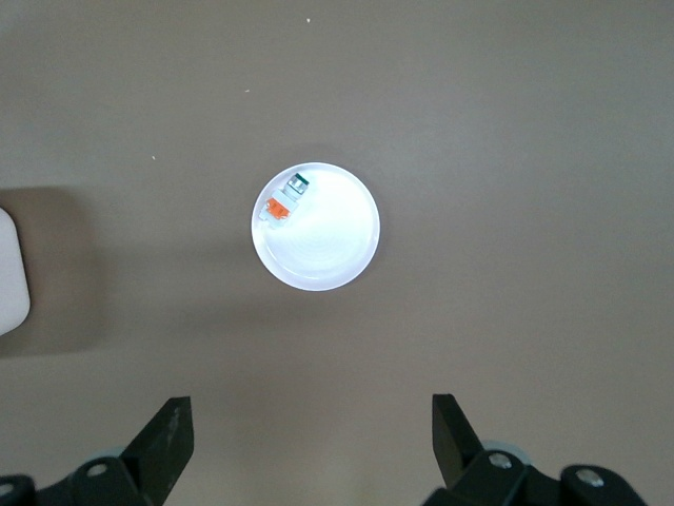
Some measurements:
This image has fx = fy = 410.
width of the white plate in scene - 0.19 m
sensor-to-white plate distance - 0.61 m
